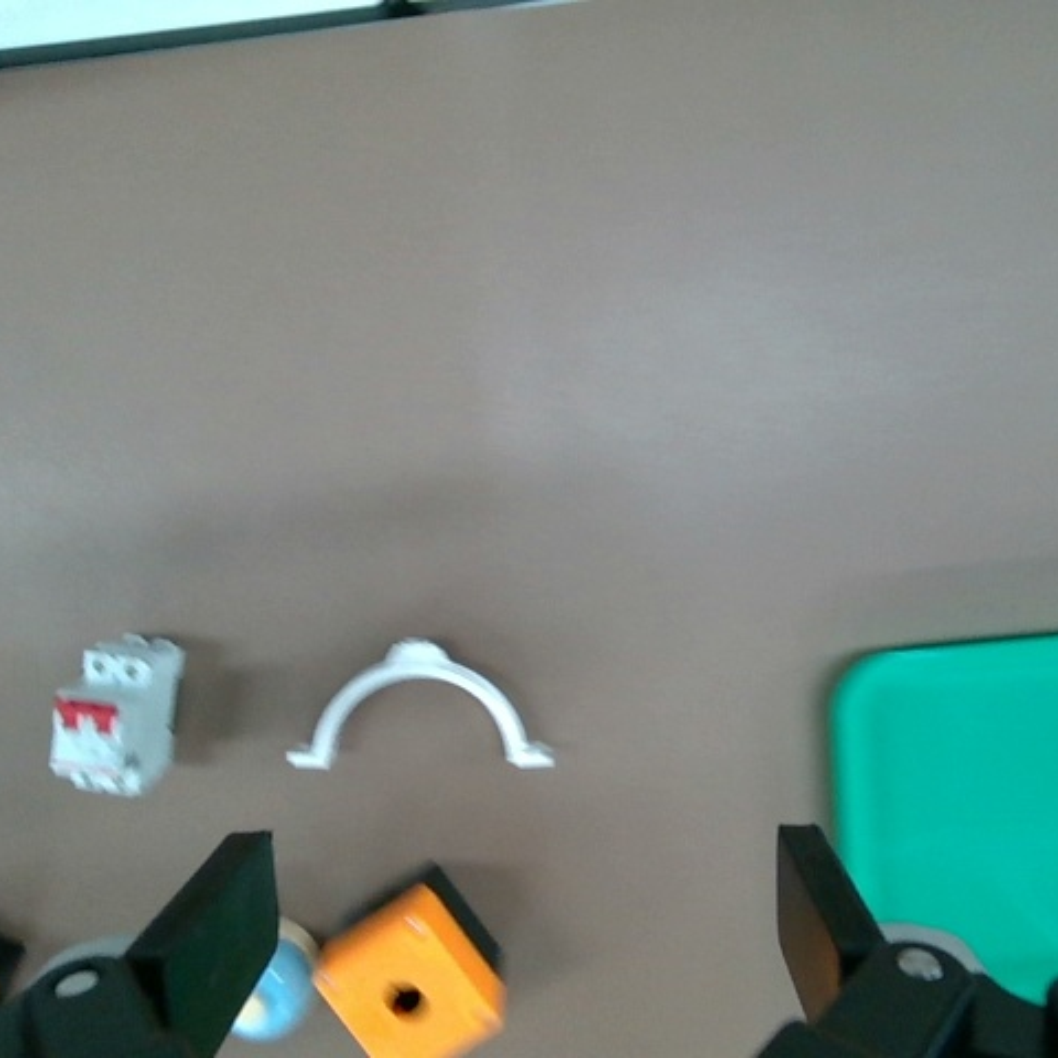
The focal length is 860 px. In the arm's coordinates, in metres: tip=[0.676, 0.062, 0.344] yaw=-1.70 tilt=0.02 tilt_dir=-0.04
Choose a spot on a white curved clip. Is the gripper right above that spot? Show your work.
White curved clip: at (413, 660)
Where the gripper would land: (560, 579)
Gap right in the picture ≈ -0.086 m
Gap up in the picture ≈ -0.044 m
Picture right, in the arm's axes = (cos(yaw), sin(yaw)) = (cos(-1.70), sin(-1.70)) = (-0.129, -0.992)
Picture up, in the arm's axes = (-sin(yaw), cos(yaw)) = (0.992, -0.129)
Move = gap right × picture right + gap up × picture up = -0.086 × (-0.129, -0.992) + (-0.044) × (0.992, -0.129) = (-0.033, 0.091) m
Goal = tip + move = (0.676, 0.062) + (-0.033, 0.091) = (0.643, 0.153) m
Length of the move = √((-0.033)² + 0.091²) = 0.097 m
Lined up (within 0.02 m)? 0.097 ≥ 0.02, so no
